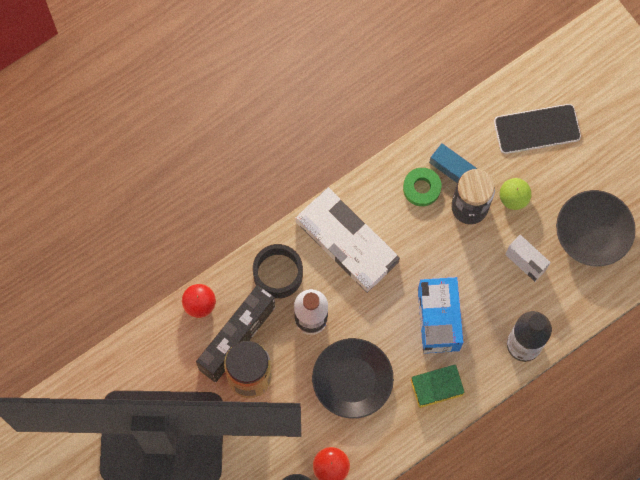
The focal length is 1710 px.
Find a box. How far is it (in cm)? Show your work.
Pixel: (527, 258)
Opposite edges: (511, 243), (543, 272)
Size in pixels = √((543 − 511)² + (272 − 243)²) = 43 px
Actual size ≈ 7.8 cm
Depth = focal length × actual size / size in pixels = 1710 × 7.8 / 43 = 310.2 cm
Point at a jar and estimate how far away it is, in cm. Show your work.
Pixel: (473, 196)
Opposite edges: (455, 191), (490, 202)
Size in pixels = √((490 − 455)² + (202 − 191)²) = 37 px
Actual size ≈ 6.7 cm
Depth = focal length × actual size / size in pixels = 1710 × 6.7 / 37 = 309.6 cm
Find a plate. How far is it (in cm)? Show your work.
Pixel: (352, 378)
Opposite edges: (324, 349), (380, 406)
Size in pixels = √((380 − 324)² + (406 − 349)²) = 80 px
Actual size ≈ 14.6 cm
Depth = focal length × actual size / size in pixels = 1710 × 14.6 / 80 = 312.1 cm
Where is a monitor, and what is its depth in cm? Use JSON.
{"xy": [157, 428], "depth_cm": 282.7}
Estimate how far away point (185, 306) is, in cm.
312.3
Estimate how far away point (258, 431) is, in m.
2.981
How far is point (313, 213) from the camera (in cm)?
317.9
